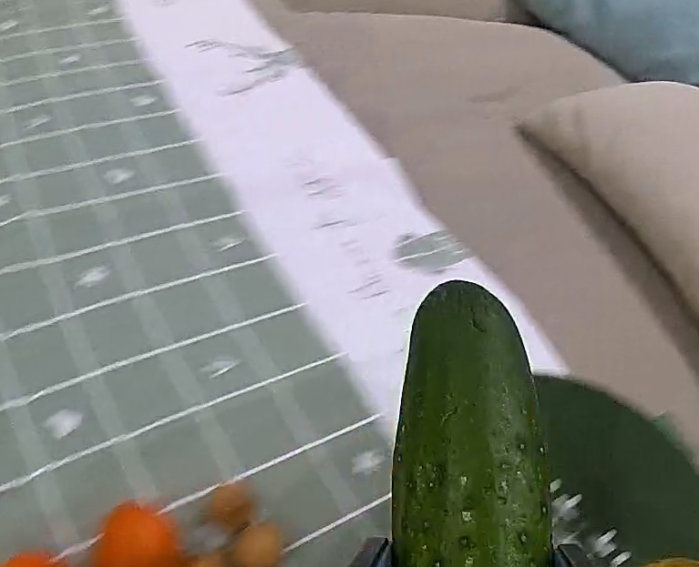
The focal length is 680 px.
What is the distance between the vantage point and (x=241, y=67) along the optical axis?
641 mm

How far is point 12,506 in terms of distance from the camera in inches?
12.04

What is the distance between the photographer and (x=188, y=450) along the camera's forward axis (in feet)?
1.167

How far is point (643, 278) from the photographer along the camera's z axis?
0.576m

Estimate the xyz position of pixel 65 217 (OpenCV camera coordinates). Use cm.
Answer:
(-20.1, -5.2, 44.9)

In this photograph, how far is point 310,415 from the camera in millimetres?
393

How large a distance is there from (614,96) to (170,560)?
24.10 inches

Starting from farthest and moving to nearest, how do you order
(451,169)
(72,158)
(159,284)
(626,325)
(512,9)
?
1. (512,9)
2. (451,169)
3. (626,325)
4. (72,158)
5. (159,284)

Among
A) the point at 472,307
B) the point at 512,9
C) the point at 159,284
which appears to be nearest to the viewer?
the point at 472,307

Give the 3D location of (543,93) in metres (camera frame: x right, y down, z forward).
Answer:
(0.223, -0.235, 0.775)

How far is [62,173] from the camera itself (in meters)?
0.478

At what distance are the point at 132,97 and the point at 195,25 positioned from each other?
0.162 metres

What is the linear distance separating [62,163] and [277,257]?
0.189 metres

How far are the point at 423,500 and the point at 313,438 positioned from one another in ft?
0.835

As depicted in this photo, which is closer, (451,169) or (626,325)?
(626,325)

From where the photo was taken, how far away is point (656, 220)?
565mm

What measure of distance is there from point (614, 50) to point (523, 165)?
0.406 meters

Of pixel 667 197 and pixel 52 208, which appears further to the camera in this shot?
pixel 667 197

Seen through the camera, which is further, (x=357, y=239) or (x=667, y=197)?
(x=667, y=197)

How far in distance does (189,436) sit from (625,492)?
10.11 inches

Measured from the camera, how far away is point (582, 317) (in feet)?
1.710

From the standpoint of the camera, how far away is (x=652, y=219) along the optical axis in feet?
1.863

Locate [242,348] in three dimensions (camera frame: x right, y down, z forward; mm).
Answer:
(-66, 38, 414)
